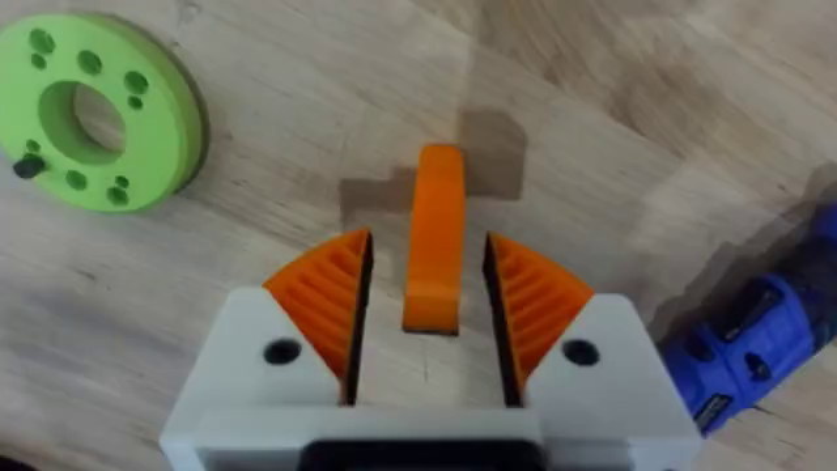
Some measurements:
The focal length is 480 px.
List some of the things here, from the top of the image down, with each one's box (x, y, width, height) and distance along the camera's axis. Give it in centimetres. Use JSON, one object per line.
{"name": "green plastic ring", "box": [0, 14, 205, 198], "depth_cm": 20.1}
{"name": "orange rectangular block", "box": [403, 145, 63, 190], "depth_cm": 16.8}
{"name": "blue power tool", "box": [662, 205, 175, 229], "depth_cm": 23.8}

